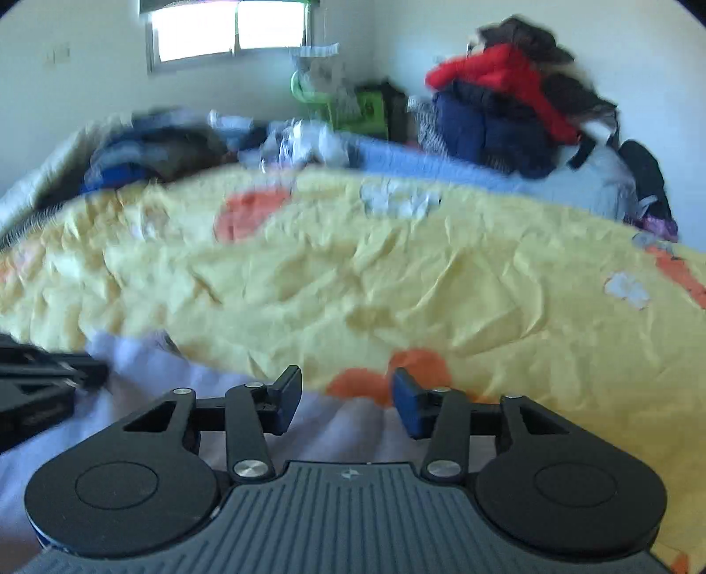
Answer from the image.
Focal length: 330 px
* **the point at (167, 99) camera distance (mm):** 1444
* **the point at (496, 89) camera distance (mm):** 945
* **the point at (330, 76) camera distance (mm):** 1661
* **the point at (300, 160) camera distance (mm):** 570
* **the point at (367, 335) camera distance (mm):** 206
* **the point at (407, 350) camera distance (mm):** 193
